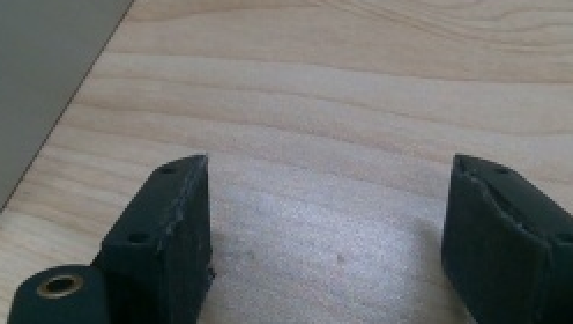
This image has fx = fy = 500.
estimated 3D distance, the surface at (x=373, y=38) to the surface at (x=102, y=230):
8.7 centimetres
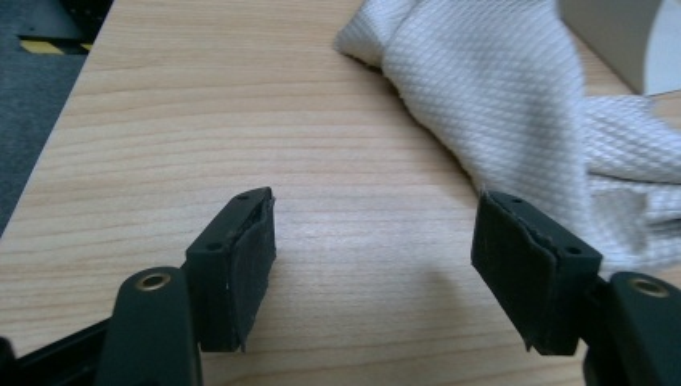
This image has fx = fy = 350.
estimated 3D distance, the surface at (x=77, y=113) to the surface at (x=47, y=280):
6.6 centimetres
